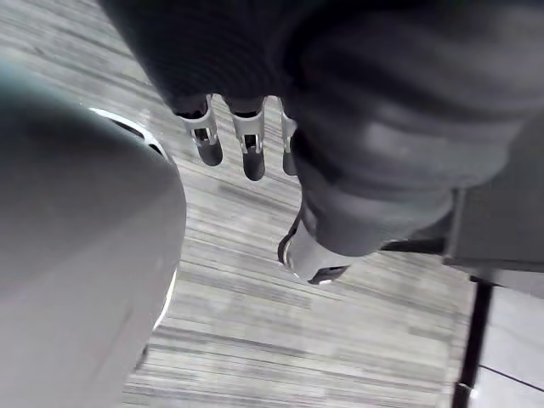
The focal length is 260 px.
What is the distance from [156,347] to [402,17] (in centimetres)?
69.1

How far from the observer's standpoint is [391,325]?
76.3 centimetres

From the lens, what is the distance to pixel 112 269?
9.7cm

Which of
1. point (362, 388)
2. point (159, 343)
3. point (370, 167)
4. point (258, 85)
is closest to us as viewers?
point (370, 167)

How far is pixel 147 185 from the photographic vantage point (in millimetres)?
117

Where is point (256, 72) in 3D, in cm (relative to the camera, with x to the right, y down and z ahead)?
(-0.7, -4.1, 7.6)

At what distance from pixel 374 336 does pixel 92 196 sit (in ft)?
2.710

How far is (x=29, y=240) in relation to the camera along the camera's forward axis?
71mm

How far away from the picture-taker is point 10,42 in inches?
19.47

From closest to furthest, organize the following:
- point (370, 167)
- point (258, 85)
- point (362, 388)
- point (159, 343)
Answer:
point (370, 167), point (258, 85), point (159, 343), point (362, 388)

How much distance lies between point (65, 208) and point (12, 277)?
0.023 metres

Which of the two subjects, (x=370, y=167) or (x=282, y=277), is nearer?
(x=370, y=167)

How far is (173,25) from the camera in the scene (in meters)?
0.062

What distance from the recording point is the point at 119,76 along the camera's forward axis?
555mm

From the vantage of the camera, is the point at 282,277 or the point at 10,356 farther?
the point at 282,277

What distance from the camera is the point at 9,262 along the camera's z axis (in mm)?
67

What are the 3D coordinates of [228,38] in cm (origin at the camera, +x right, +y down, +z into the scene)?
(-1.3, -4.4, 6.5)

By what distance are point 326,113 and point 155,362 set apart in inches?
26.98

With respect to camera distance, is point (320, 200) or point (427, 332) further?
point (427, 332)

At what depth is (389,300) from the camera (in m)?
0.763

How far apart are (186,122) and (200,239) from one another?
1.636ft

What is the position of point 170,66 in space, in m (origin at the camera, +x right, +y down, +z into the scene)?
(-0.033, -0.044, 0.078)
